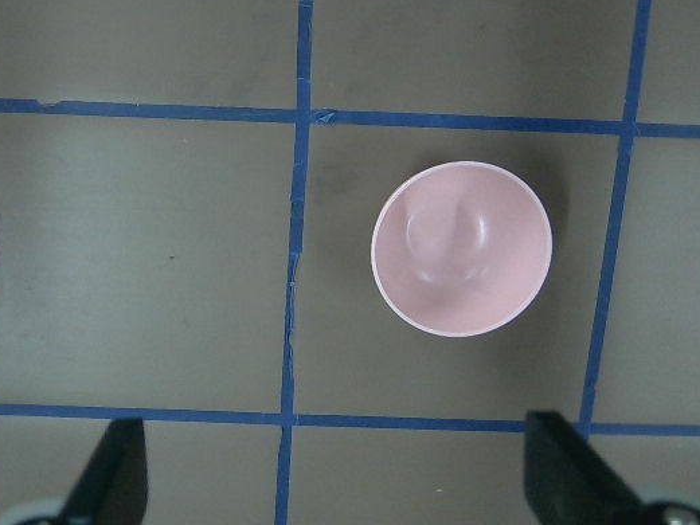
- TCP to the bowl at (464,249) along tool axis (cm): 30.6
- sideways alignment to the bowl (cm; use signs: + is right): 11.8
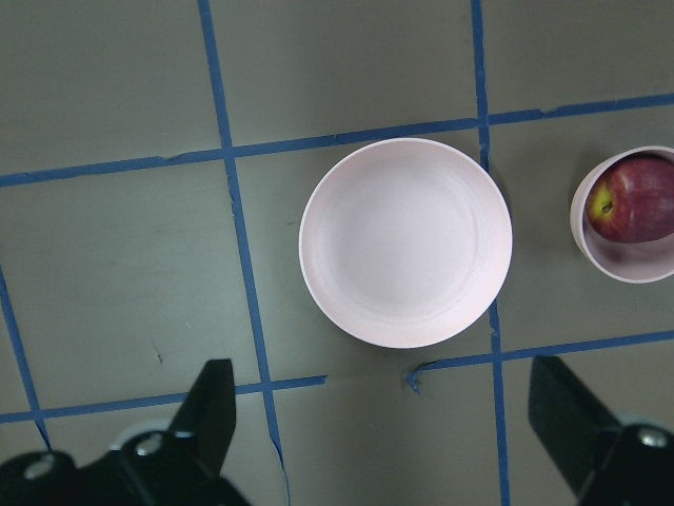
- TCP to the plate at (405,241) along tool axis (cm): 32.4
- sideways alignment to the plate (cm; positive means right): 4.0
